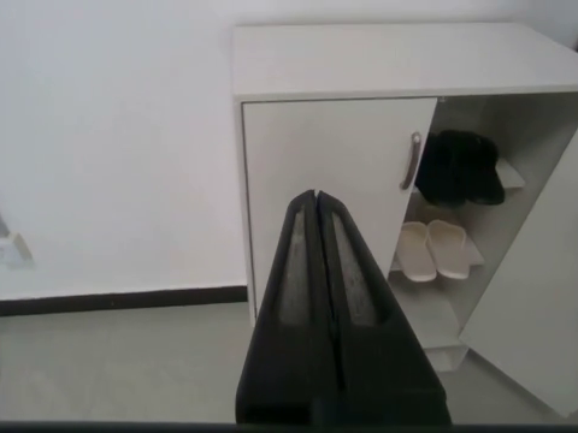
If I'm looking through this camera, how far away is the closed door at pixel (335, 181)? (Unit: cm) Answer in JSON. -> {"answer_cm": 60.3}
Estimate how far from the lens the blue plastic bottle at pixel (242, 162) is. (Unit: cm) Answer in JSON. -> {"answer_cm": null}
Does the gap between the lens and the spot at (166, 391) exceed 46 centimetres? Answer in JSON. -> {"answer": true}
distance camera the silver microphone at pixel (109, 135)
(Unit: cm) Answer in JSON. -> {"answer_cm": null}
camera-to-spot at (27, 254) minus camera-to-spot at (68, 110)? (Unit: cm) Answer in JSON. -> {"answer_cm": 24.4}
